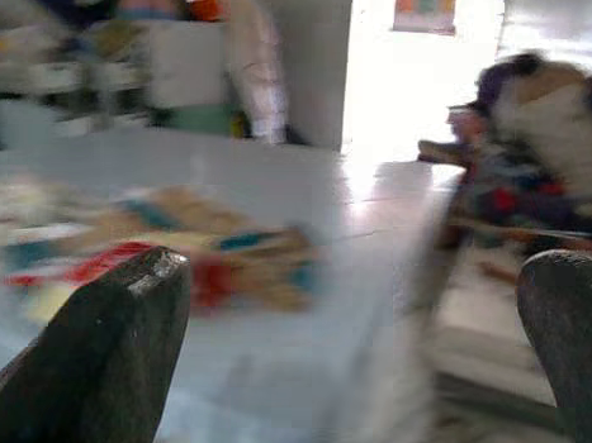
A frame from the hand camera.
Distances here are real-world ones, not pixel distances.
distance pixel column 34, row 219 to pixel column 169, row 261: 56.4cm.
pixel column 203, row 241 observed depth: 48.1cm.
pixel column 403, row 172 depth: 92.1cm.
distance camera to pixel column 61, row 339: 6.6cm.
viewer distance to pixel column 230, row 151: 102.7cm.
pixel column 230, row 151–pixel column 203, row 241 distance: 56.9cm.
